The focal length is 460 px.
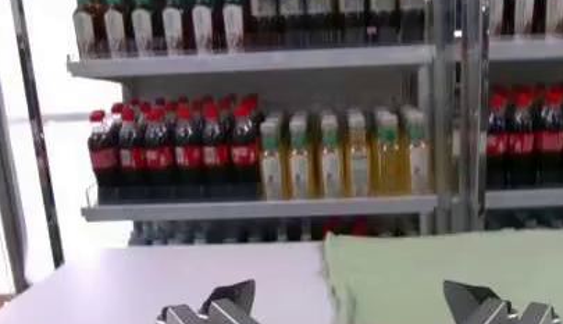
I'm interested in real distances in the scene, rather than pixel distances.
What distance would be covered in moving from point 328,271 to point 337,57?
377 millimetres

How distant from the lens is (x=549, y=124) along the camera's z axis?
2.376ft

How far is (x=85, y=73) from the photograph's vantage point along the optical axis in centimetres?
78.6

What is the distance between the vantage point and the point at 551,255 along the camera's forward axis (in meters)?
0.447

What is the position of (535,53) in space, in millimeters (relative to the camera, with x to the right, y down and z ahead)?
(406, -173, 701)

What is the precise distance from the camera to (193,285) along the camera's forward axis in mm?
468

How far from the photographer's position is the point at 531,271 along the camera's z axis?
16.63 inches

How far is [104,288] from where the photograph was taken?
18.97 inches

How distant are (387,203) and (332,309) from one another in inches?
13.95

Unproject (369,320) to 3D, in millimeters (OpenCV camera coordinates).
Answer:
(75, 135, 381)

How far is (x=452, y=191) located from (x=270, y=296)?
42.3 cm

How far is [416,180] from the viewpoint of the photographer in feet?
2.440

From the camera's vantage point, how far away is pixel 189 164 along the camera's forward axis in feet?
2.610

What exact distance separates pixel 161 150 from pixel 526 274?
1.935ft

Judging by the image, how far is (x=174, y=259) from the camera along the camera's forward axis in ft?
1.744

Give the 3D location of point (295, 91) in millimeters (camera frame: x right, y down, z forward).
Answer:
(31, -146, 961)
